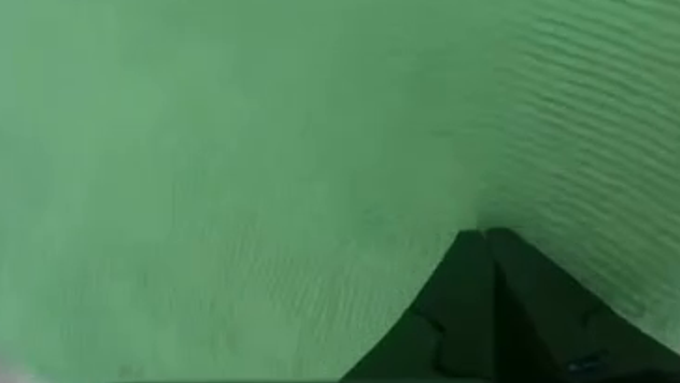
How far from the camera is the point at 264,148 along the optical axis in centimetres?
12.6

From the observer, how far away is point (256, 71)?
0.400 ft

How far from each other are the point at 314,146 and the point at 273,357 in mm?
50

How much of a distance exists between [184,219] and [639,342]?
101mm

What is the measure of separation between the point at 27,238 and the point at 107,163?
0.116ft

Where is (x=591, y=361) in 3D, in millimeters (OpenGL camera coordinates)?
(26, -17, -60)

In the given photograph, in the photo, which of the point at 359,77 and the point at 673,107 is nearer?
the point at 673,107

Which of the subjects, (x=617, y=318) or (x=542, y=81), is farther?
(x=542, y=81)

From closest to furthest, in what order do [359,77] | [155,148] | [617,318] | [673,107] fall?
[617,318] → [673,107] → [359,77] → [155,148]

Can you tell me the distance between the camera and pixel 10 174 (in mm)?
159

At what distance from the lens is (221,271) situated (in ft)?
0.457

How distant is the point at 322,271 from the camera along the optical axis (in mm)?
128

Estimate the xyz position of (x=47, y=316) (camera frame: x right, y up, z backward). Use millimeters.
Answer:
(-73, -31, -167)

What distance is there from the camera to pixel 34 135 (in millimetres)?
152

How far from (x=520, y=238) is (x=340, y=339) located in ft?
0.163

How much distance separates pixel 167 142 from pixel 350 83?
0.045 metres

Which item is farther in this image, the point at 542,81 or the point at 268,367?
the point at 268,367

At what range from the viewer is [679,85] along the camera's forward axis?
9.1 centimetres

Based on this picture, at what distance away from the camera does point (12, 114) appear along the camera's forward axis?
6.01 inches

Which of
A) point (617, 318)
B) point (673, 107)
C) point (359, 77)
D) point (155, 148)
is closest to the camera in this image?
point (617, 318)

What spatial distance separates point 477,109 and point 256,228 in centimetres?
5.4

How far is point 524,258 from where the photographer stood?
3.55 inches

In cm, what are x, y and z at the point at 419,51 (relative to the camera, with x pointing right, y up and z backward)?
(1.4, 2.5, -10.7)
